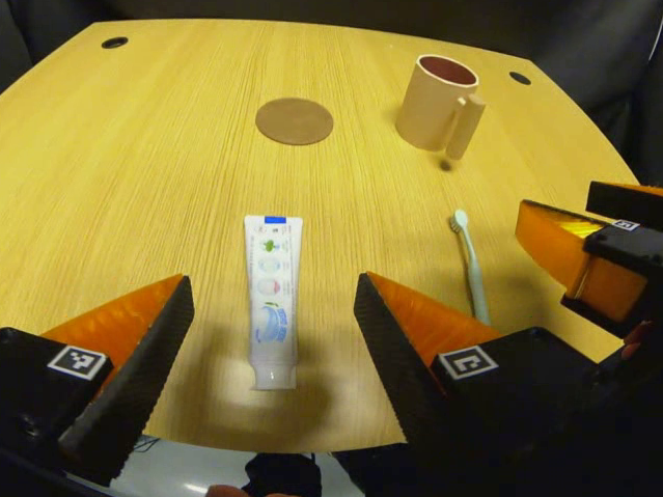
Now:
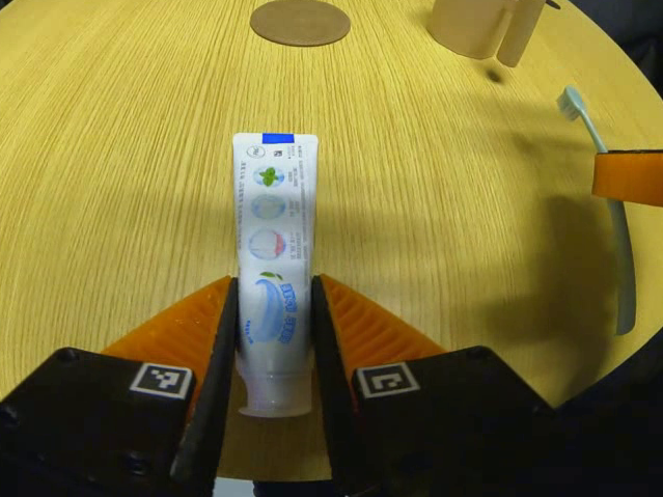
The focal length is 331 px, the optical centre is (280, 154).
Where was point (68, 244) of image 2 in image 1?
[123, 283]
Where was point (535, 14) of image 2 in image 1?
[477, 116]
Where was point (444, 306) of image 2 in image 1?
hidden
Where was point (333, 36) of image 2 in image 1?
[319, 136]
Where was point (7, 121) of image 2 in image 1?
[60, 183]
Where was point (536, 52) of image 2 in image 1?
[488, 136]
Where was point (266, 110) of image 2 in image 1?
[266, 198]
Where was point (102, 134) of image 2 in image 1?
[145, 206]
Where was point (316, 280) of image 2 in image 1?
[295, 312]
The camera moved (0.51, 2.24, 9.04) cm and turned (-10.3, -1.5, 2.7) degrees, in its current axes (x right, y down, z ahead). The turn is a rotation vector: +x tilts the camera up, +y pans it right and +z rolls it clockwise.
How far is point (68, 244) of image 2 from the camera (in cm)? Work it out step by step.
Match in image 1: (123, 283)
Lens distortion: too large to triangulate
Depth by eye: about 14.9 cm
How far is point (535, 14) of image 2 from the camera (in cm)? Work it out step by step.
Match in image 1: (477, 116)
Lens distortion: too large to triangulate
Depth by eye: about 17.4 cm
